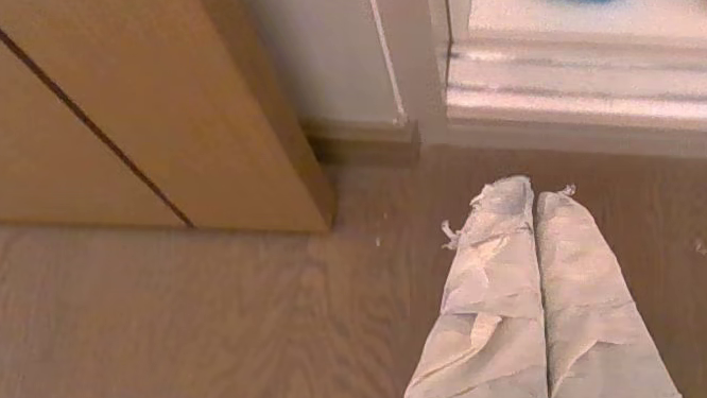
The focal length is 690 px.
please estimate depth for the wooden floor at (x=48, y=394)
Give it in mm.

742

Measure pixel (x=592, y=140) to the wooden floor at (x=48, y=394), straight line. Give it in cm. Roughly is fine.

63

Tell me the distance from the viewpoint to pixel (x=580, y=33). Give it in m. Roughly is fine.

0.73

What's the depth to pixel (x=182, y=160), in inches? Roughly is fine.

25

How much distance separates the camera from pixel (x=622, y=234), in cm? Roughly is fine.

69

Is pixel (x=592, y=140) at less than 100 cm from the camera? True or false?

true

